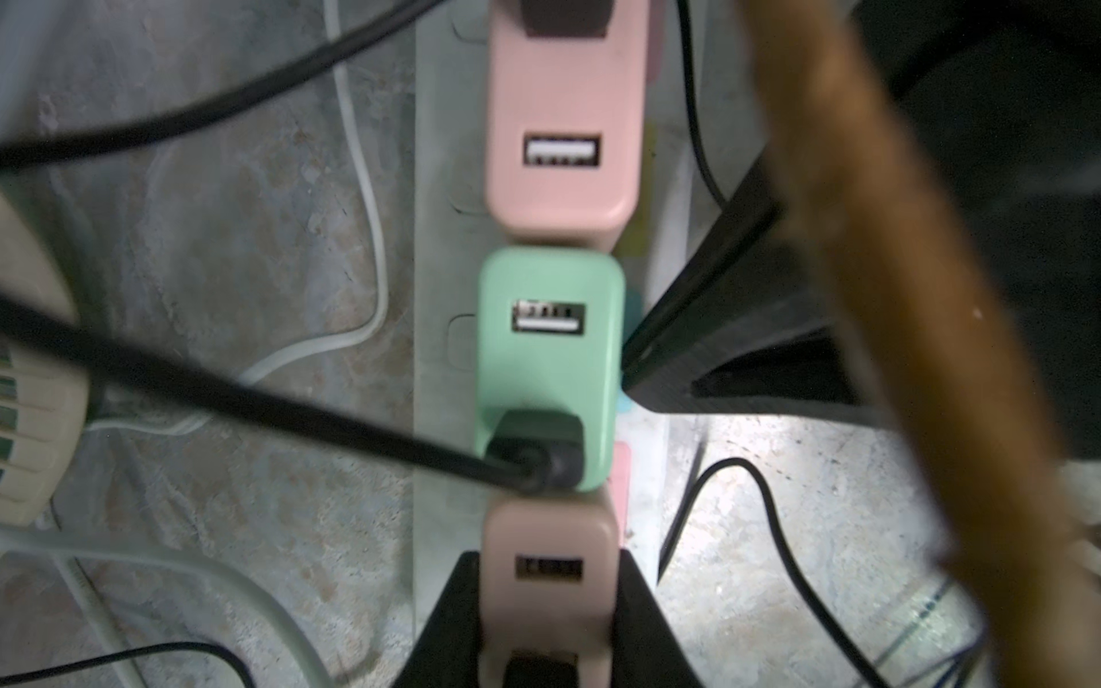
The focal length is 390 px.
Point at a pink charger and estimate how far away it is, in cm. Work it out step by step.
Pixel: (548, 602)
Endpoints: (478, 588), (616, 588)
Apparent span = 616 - 478 = 138 px
Physical span ≈ 2.5 cm
Depth = focal length × physical span / apparent span = 390 × 2.5 / 138 = 7.1 cm
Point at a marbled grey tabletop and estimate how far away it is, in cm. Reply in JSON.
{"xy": [238, 238], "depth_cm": 14.0}
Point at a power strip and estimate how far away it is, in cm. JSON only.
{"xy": [432, 179], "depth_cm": 10.8}
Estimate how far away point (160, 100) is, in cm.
13.5
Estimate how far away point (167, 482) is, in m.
0.15
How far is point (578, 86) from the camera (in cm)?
6.4
